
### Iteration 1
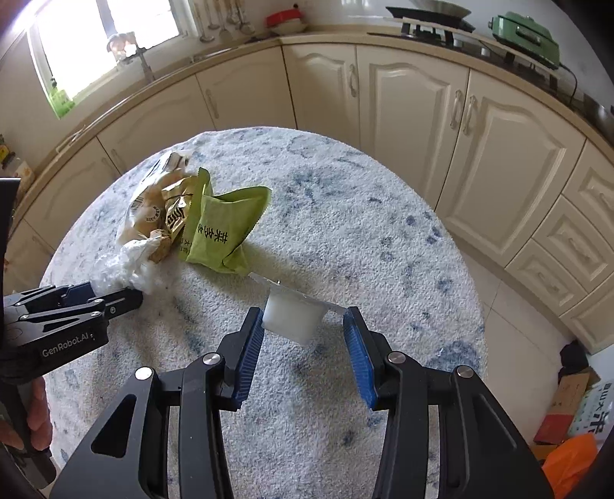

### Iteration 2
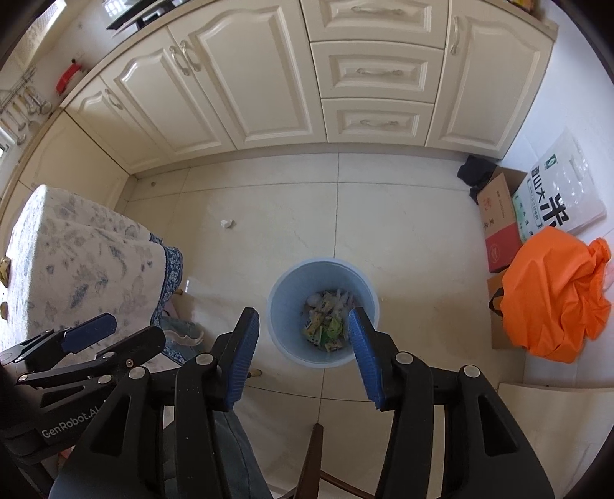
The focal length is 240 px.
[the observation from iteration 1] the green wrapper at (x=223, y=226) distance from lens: 0.14 m
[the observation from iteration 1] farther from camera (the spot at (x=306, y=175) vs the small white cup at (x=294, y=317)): The spot at (x=306, y=175)
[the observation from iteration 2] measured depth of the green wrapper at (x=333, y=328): 0.66 m
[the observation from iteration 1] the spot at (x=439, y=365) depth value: 0.11 m
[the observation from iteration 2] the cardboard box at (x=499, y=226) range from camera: 0.60 m
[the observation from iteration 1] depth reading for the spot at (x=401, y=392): 0.06 m
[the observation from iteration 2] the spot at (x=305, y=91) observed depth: 0.66 m
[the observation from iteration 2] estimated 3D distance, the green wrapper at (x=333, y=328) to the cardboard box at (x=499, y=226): 0.66 m
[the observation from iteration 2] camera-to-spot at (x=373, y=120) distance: 0.73 m
